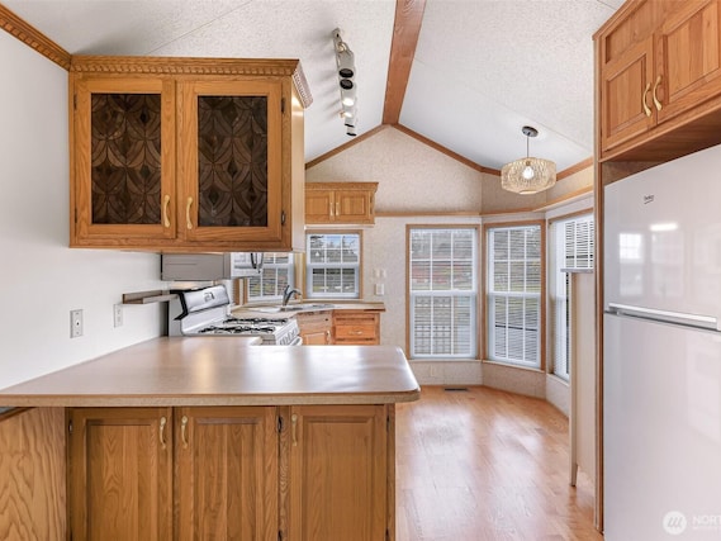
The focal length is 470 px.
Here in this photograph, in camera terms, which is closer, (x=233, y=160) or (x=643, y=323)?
(x=643, y=323)

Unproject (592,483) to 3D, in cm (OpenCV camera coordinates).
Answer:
(148, 136, 292)

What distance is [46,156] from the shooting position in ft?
6.13

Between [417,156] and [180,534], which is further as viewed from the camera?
[417,156]

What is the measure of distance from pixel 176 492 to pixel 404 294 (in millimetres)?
3993

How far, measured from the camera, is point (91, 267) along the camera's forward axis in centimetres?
216

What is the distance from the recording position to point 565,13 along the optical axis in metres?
2.37

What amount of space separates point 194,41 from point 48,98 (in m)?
0.78

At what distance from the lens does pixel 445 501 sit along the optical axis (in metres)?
2.73

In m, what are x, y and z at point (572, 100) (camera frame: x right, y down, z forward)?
(1.43, -1.14, 3.10)

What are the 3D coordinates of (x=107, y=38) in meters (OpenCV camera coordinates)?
(-1.08, -0.99, 2.02)

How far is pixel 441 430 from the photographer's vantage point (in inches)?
155

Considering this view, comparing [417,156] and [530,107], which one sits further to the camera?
[417,156]

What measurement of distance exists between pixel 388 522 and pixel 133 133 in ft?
6.22

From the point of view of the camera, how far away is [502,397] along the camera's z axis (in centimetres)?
497

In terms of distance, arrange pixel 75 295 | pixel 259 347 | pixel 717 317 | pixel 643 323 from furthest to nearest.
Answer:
1. pixel 259 347
2. pixel 75 295
3. pixel 643 323
4. pixel 717 317

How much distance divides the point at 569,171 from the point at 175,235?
360 cm

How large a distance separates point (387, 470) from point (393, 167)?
4.25 meters

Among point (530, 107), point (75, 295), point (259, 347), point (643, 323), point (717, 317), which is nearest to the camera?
point (717, 317)

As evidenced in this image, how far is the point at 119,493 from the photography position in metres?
1.76

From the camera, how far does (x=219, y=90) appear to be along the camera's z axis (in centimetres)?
203

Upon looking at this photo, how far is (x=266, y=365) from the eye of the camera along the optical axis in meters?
2.06

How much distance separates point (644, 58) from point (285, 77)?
149 centimetres
